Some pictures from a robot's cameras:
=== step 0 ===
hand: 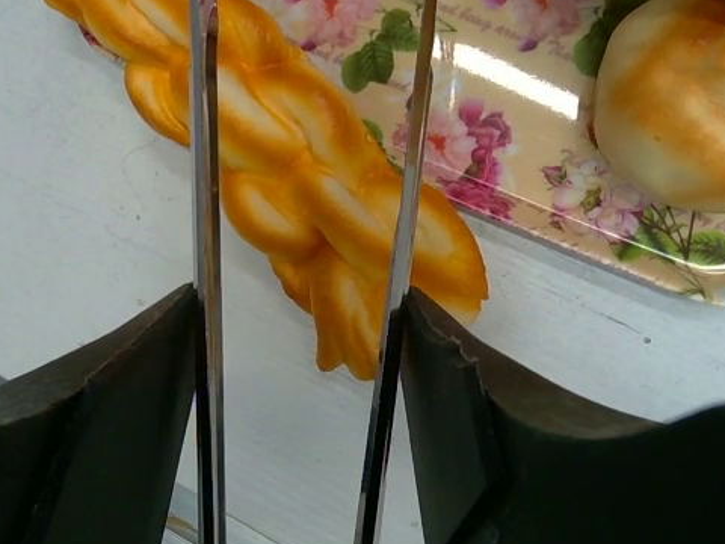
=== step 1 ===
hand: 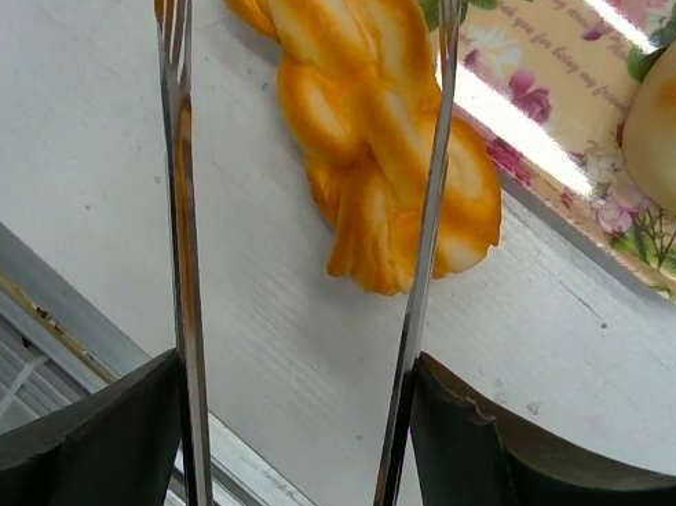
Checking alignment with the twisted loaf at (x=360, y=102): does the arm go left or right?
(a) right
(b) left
a
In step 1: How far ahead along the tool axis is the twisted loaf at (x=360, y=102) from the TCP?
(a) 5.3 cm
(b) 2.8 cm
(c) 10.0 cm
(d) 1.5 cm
c
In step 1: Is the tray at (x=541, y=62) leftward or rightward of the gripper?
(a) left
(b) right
b
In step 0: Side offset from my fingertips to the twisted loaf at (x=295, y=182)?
Left 0.5 cm
